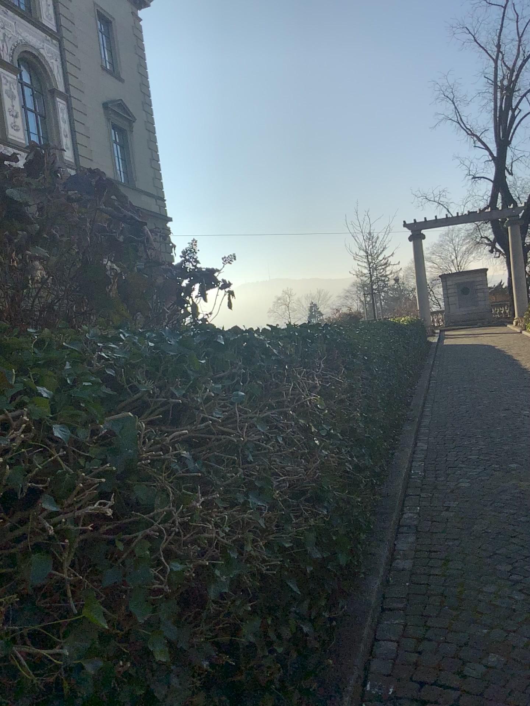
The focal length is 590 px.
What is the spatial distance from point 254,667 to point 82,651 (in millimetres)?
818

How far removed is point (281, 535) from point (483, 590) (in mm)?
1633

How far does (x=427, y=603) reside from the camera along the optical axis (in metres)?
3.06

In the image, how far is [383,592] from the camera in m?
3.22

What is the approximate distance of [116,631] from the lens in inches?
45.8

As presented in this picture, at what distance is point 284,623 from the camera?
190 cm

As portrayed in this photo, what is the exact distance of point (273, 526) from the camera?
210cm

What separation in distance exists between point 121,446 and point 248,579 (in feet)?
1.81

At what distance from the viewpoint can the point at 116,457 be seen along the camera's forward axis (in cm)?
139

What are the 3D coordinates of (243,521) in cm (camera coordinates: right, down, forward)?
(-7, 56, 187)

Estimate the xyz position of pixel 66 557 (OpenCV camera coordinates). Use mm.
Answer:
(-371, 398, 1102)

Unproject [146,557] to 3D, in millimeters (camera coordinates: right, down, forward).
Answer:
(-270, 487, 1349)

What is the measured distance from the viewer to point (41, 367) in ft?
4.49

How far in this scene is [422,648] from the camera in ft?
8.84

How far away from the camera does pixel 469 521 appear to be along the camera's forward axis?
4078mm
